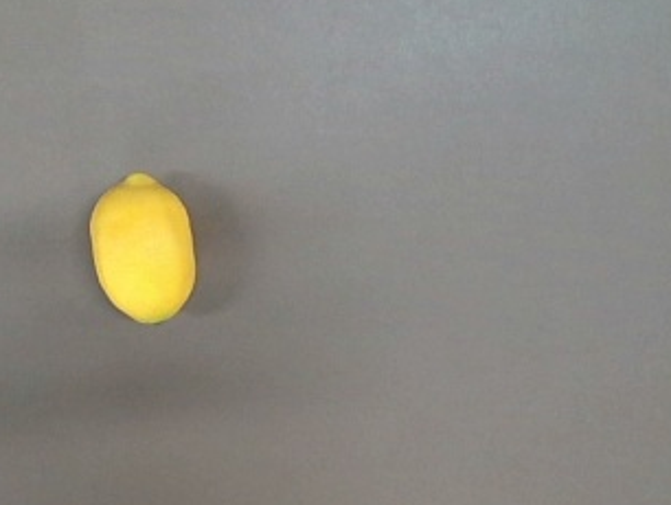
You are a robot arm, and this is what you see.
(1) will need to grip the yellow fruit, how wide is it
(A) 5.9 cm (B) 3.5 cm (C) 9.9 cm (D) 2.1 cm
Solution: A
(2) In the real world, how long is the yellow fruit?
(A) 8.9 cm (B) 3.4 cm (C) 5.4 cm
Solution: A
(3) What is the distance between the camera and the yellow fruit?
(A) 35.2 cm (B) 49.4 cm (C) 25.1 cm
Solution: B
